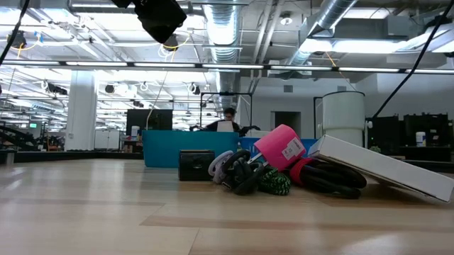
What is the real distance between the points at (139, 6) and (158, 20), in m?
0.047
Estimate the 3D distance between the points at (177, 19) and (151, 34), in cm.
8.7
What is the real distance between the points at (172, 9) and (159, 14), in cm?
1.9
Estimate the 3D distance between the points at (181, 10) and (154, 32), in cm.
8.7
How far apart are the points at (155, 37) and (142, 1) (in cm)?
5.1
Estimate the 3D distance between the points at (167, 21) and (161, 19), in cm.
0.8
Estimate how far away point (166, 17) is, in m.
0.275
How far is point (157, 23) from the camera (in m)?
0.294
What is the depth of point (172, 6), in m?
0.277
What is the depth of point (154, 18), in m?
0.286
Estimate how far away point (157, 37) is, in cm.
34.7
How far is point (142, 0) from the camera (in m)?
0.312
